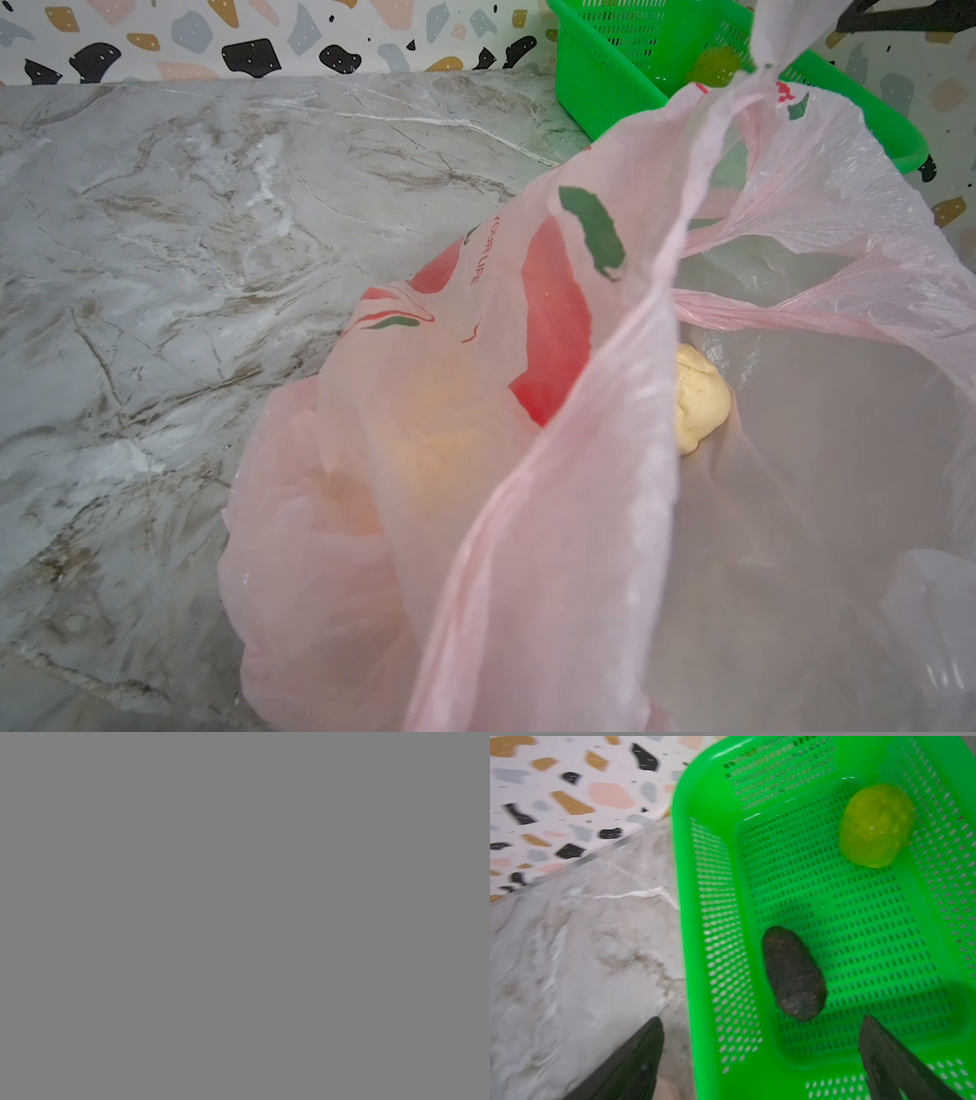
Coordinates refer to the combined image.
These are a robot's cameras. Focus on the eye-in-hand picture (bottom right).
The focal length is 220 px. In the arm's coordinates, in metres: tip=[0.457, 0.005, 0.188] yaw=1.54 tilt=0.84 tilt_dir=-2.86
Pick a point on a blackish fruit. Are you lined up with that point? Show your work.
Blackish fruit: pixel (795, 973)
Spot straight below the gripper: (799, 1002)
Error right in the image ≈ -0.003 m
Error up in the image ≈ 0.023 m
Image right, in the arm's axes = (cos(yaw), sin(yaw)) = (cos(1.54), sin(1.54)) = (0.031, 1.000)
Image up, in the arm's axes = (-sin(yaw), cos(yaw)) = (-1.000, 0.031)
Move = error right × image right + error up × image up = -0.003 × (0.031, 1.000) + 0.023 × (-1.000, 0.031) = (-0.023, -0.002) m
Goal = tip + move = (0.457, 0.005) + (-0.023, -0.002) = (0.434, 0.003) m
Length of the move = √((-0.023)² + (-0.002)²) = 0.023 m
Lined up (within 0.02 m)? 0.023 ≥ 0.02, so no
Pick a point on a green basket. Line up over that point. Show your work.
Green basket: pixel (691, 843)
Spot straight below the gripper: (799, 1002)
Error right in the image ≈ -0.104 m
Error up in the image ≈ 0.150 m
Image right, in the arm's axes = (cos(yaw), sin(yaw)) = (cos(1.54), sin(1.54)) = (0.031, 1.000)
Image up, in the arm's axes = (-sin(yaw), cos(yaw)) = (-1.000, 0.031)
Move = error right × image right + error up × image up = -0.104 × (0.031, 1.000) + 0.150 × (-1.000, 0.031) = (-0.153, -0.099) m
Goal = tip + move = (0.457, 0.005) + (-0.153, -0.099) = (0.304, -0.094) m
Length of the move = √((-0.153)² + (-0.099)²) = 0.182 m
Lined up to begin with (within 0.02 m)? 0.182 ≥ 0.02, so no
